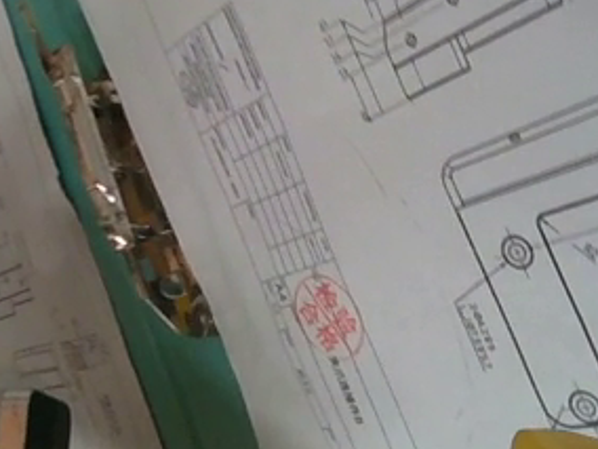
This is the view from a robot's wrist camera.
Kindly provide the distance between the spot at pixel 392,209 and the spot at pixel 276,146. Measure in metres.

0.041

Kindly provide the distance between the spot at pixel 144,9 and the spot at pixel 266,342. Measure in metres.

0.111

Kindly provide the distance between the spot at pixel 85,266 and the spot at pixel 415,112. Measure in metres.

0.185

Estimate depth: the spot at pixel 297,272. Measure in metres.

0.241

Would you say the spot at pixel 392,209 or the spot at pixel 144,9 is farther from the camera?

spot at pixel 144,9

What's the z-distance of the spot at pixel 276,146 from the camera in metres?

0.232

